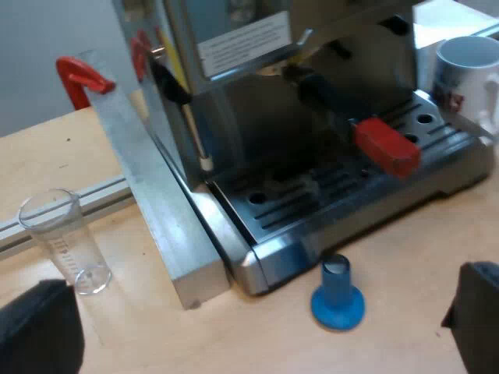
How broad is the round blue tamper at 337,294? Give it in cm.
About 4 centimetres.
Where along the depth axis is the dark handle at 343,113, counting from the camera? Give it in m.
About 0.35 metres.
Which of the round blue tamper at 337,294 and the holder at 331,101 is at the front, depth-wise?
The holder.
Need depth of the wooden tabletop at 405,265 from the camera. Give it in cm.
About 48 centimetres.
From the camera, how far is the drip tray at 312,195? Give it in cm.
About 49 centimetres.
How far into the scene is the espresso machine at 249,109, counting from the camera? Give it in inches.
About 20 inches.
